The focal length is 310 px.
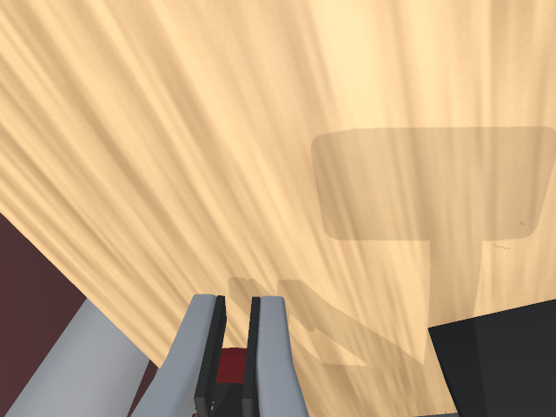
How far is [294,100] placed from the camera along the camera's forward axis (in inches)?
3.01

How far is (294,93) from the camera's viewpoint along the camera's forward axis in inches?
2.98

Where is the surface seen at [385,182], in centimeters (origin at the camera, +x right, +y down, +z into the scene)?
(3.0, -0.7, 8.8)

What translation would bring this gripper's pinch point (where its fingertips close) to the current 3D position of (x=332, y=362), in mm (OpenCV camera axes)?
(36, 38, 43)

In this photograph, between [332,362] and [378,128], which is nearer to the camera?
[378,128]

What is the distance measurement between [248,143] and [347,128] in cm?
2.6

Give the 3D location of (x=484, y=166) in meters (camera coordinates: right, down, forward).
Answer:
(0.055, -0.011, 0.084)

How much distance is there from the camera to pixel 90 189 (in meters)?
0.093

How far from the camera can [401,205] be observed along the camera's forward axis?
9.2 cm

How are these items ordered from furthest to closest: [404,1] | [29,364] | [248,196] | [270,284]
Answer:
1. [29,364]
2. [270,284]
3. [248,196]
4. [404,1]

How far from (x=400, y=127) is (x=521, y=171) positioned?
37 millimetres

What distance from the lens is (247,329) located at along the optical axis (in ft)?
0.419

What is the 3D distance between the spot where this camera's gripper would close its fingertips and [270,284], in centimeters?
2.0

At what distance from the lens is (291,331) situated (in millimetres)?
127

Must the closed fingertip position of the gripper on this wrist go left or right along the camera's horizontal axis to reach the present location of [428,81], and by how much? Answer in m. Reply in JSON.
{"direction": "right", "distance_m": 0.047}

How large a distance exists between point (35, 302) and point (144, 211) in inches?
21.16

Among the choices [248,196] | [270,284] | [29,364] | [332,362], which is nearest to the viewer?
[248,196]

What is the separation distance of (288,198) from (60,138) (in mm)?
65

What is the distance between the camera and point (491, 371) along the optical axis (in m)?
0.102

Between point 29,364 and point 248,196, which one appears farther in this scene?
point 29,364

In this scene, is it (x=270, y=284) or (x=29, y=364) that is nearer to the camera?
(x=270, y=284)

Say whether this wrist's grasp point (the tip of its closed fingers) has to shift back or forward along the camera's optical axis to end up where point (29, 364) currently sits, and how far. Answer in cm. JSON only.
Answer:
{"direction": "forward", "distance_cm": 38.3}

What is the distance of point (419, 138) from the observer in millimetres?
81

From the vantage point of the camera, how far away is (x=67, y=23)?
0.069 m

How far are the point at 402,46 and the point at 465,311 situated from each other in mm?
97

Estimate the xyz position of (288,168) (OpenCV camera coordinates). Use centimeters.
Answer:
(0.3, -1.1, 8.7)

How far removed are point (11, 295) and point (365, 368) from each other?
52.4 centimetres
